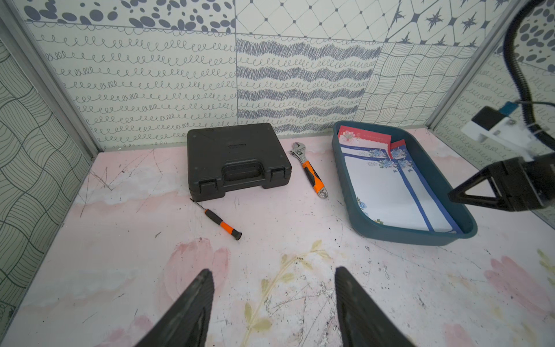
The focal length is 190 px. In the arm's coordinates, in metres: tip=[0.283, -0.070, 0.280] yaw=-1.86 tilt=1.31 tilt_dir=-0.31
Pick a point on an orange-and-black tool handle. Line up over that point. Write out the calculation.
Orange-and-black tool handle: pixel (211, 214)
Where the gripper would land: below the image
Error right in the image ≈ -0.111 m
Error up in the image ≈ 0.204 m
Image right, in the arm's axes = (cos(yaw), sin(yaw)) = (cos(-1.86), sin(-1.86)) = (-0.285, -0.958)
Image up, in the arm's axes = (-sin(yaw), cos(yaw)) = (0.958, -0.285)
Move = error right × image right + error up × image up = -0.111 × (-0.285, -0.958) + 0.204 × (0.958, -0.285) = (0.227, 0.048) m
Goal = tip + move = (0.283, -0.070) + (0.227, 0.048) = (0.510, -0.022) m
Distance to move = √(0.227² + 0.048²) = 0.232 m
Lined up before moving (within 0.02 m)? 0.232 ≥ 0.02, so no
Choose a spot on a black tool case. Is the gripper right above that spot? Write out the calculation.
Black tool case: pixel (236, 157)
Where the gripper would land: below the image
Error right in the image ≈ -0.073 m
Error up in the image ≈ 0.316 m
Image right, in the arm's axes = (cos(yaw), sin(yaw)) = (cos(-1.86), sin(-1.86)) = (-0.285, -0.958)
Image up, in the arm's axes = (-sin(yaw), cos(yaw)) = (0.958, -0.285)
Move = error right × image right + error up × image up = -0.073 × (-0.285, -0.958) + 0.316 × (0.958, -0.285) = (0.324, -0.020) m
Goal = tip + move = (0.283, -0.070) + (0.324, -0.020) = (0.607, -0.090) m
Distance to move = √(0.324² + (-0.020)²) = 0.325 m
Lined up (within 0.02 m)? 0.325 ≥ 0.02, so no
